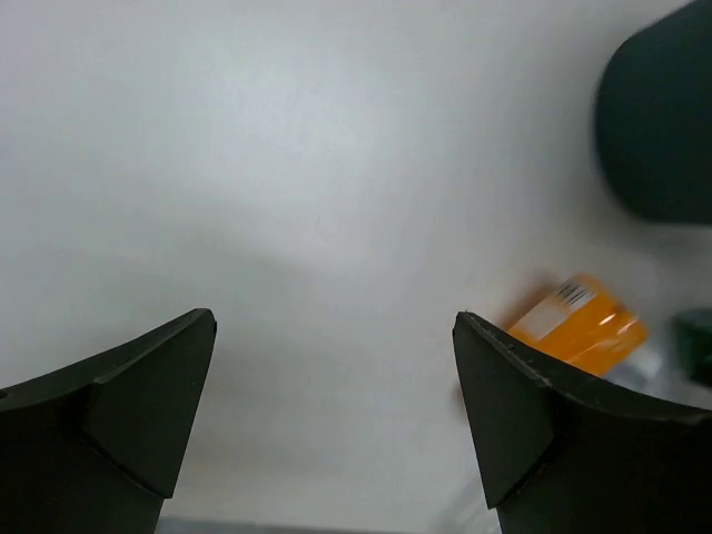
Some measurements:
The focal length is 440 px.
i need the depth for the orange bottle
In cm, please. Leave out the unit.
28.1
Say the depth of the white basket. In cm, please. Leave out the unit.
Not in this picture.
